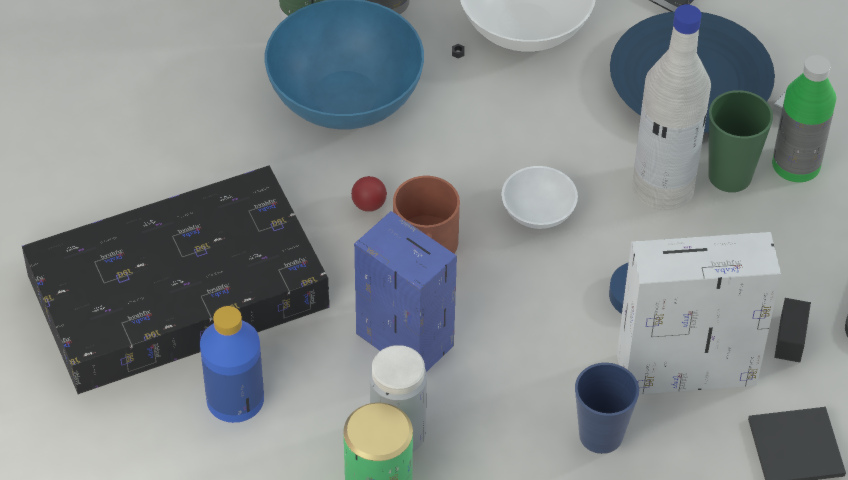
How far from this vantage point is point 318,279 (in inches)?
103.19

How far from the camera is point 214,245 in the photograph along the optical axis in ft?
8.695

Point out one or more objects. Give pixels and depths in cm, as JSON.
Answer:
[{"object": "bowl", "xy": [344, 62], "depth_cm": 290.0}]

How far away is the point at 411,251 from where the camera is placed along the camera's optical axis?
2505 millimetres

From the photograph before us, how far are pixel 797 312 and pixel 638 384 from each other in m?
0.209

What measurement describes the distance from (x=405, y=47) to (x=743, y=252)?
606 mm

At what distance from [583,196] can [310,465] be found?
0.503 meters

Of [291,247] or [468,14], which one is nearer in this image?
[291,247]

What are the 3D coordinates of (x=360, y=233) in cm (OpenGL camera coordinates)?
(-7.6, 0.8, -273.8)

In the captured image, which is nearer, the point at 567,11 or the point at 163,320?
the point at 163,320

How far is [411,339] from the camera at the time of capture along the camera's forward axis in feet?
8.397

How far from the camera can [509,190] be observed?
9.047 ft

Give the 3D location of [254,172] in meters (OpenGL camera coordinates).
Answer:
(-0.202, 0.080, -2.719)

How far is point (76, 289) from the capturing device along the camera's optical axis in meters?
2.609

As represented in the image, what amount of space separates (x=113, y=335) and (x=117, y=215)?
0.569 ft

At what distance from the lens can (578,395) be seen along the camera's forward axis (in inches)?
97.83

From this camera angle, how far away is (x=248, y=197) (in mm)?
2695
